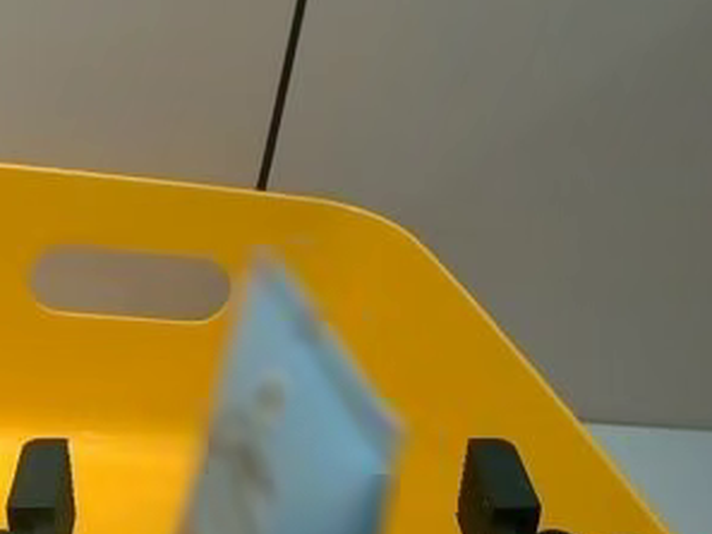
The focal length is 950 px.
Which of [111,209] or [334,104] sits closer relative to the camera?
[111,209]

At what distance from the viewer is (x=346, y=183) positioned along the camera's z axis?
41.6 centimetres

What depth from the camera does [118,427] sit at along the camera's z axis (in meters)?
0.39

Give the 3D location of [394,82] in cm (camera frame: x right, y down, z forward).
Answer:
(1.5, -7.7, 40.0)

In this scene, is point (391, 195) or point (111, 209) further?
point (391, 195)

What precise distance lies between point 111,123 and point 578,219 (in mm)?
220

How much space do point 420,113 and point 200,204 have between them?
108mm

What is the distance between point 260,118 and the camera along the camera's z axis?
392mm

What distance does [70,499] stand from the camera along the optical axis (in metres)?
0.15

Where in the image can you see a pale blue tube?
[281,475]

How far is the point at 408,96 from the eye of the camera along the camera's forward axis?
0.41 metres

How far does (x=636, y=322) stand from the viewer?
49.6 cm

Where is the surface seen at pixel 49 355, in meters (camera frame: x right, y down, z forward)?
(-0.124, 0.036, 0.367)

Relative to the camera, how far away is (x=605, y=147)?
442 mm

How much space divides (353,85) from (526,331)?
0.528 ft

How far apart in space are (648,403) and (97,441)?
0.30 meters

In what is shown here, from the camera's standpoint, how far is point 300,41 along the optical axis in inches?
15.00

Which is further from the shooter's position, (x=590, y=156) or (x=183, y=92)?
(x=590, y=156)
